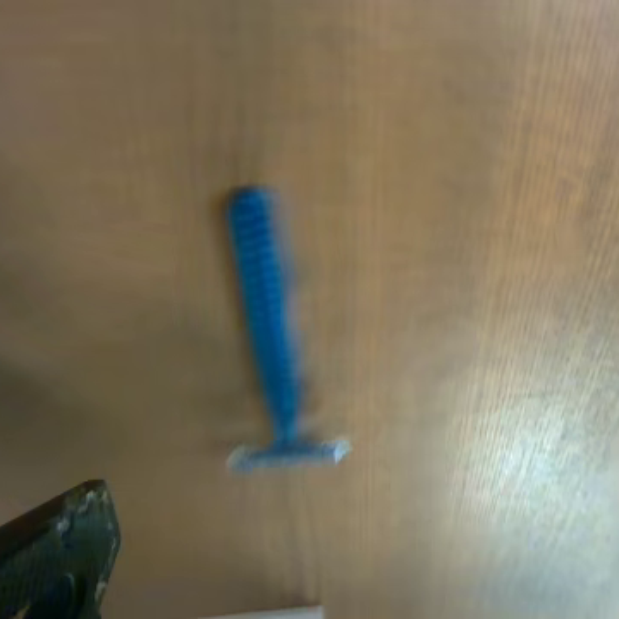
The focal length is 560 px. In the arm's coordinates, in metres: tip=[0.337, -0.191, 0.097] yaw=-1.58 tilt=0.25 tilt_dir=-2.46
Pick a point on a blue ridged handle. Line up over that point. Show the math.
Blue ridged handle: at (258, 248)
Spot straight below the gripper: (335, 226)
Offset right in the image ≈ -0.025 m
Offset up in the image ≈ -0.004 m
Image right, in the arm's axes = (cos(yaw), sin(yaw)) = (cos(-1.58), sin(-1.58)) = (-0.009, -1.000)
Image up, in the arm's axes = (-sin(yaw), cos(yaw)) = (1.000, -0.009)
Move = offset right · image right + offset up · image up = -0.025 · (-0.009, -1.000) + (-0.004) · (1.000, -0.009) = (-0.004, 0.025) m
Goal = tip + move = (0.337, -0.191) + (-0.004, 0.025) = (0.333, -0.166) m
Length of the move = √((-0.004)² + 0.025²) = 0.025 m
Lined up before the move (within 0.02 m)? 0.025 ≥ 0.02, so no
